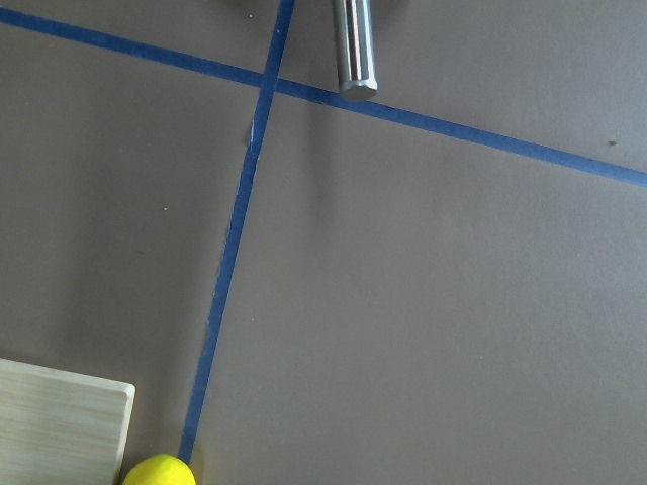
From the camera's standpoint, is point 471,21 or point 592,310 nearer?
point 471,21

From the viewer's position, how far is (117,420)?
0.34 m

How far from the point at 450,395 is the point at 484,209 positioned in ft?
0.47

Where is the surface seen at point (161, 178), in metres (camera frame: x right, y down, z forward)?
(-0.116, -0.045, 0.332)

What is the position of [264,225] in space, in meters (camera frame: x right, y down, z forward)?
(-0.044, -0.011, 0.340)

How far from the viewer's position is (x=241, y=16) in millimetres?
327

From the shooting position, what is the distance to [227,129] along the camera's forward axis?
332 millimetres

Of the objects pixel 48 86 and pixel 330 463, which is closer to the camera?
pixel 48 86

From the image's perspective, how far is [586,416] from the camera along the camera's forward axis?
0.37 m

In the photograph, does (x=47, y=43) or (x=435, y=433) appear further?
(x=435, y=433)

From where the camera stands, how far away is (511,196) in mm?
350

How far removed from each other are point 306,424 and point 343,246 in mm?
138

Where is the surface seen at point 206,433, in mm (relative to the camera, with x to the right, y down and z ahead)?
(-88, 144, 349)

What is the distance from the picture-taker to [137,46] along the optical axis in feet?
1.06

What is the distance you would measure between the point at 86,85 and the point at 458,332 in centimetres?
32.3

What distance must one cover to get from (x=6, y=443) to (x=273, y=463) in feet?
0.63

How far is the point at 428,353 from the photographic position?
355 mm

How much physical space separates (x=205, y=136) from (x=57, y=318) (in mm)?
169

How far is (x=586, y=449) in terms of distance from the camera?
370mm

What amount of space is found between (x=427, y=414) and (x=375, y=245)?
0.14 meters

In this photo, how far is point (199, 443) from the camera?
34.9 cm
